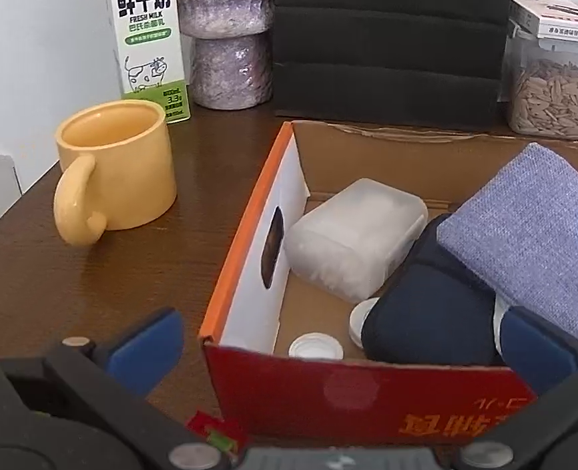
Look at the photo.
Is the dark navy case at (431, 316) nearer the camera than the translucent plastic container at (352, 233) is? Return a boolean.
True

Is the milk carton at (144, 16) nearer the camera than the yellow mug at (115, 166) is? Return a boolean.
False

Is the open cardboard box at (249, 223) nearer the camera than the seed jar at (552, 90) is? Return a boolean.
True

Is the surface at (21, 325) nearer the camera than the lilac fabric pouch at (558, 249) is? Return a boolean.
False

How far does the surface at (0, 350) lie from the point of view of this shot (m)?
0.288

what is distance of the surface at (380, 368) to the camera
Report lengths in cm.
19.1

